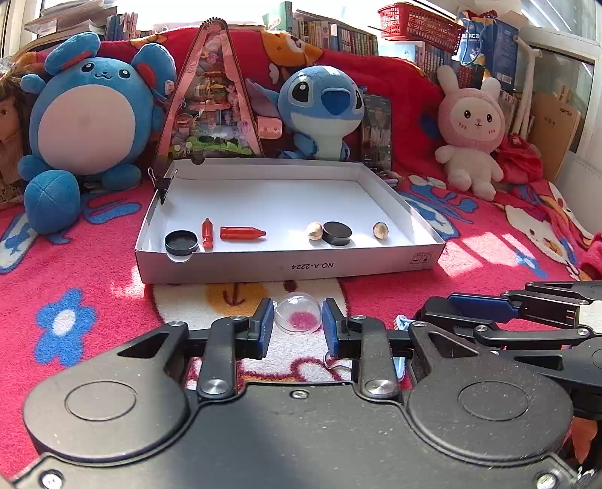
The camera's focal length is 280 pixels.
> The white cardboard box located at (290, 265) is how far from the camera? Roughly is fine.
About 237 millimeters
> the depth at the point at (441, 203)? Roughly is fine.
About 460 millimeters
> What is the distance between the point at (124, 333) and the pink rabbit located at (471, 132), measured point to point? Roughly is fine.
About 673 millimeters
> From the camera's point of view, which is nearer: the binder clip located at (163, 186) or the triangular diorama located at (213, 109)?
The binder clip
